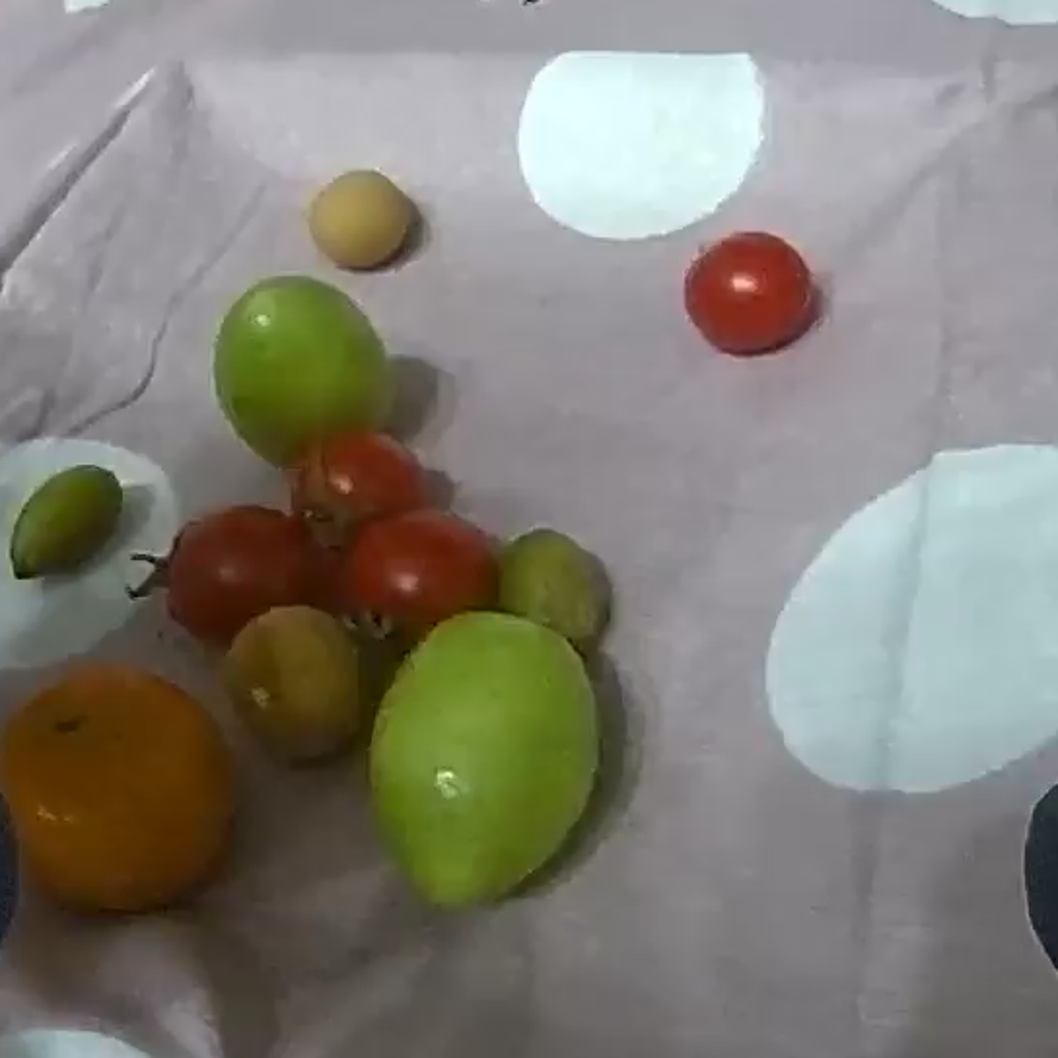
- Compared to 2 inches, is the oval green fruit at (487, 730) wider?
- No
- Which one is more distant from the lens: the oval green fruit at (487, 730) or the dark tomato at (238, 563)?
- The dark tomato
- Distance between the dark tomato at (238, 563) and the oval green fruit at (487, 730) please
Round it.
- About 3 inches
